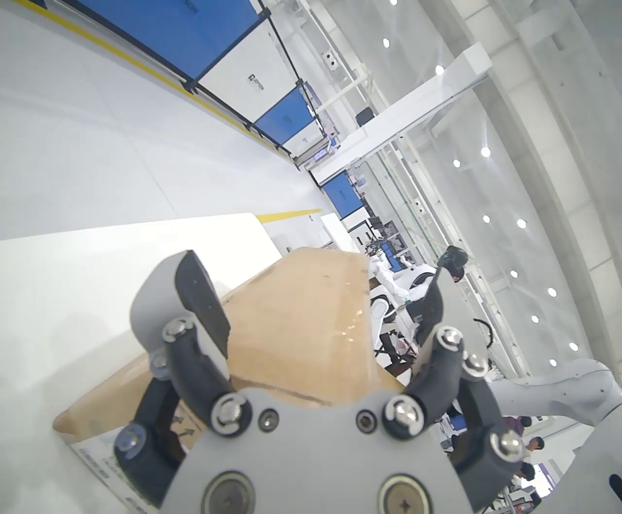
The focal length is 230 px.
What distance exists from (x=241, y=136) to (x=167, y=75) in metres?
1.146

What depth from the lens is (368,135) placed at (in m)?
5.158

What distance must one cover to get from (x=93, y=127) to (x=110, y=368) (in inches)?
59.15

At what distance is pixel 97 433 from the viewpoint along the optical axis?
0.462ft

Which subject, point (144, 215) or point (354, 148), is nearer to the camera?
point (144, 215)

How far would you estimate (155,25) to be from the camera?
5.301ft

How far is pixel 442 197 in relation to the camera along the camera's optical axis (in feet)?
19.595

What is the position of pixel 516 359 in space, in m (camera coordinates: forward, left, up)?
(5.574, -5.042, -2.622)

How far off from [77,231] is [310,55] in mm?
6475

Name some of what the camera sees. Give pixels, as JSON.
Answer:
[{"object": "brown cardboard box", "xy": [302, 340]}]

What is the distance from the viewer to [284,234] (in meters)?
2.841

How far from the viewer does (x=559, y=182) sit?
370.8 centimetres

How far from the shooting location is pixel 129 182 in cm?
115.6

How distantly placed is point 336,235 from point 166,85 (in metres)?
2.052

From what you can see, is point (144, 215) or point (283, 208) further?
point (283, 208)

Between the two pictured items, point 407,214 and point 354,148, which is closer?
point 354,148

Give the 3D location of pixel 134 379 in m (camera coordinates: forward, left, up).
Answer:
(0.122, 0.101, -0.068)

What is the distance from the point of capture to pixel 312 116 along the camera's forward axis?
4.113 meters
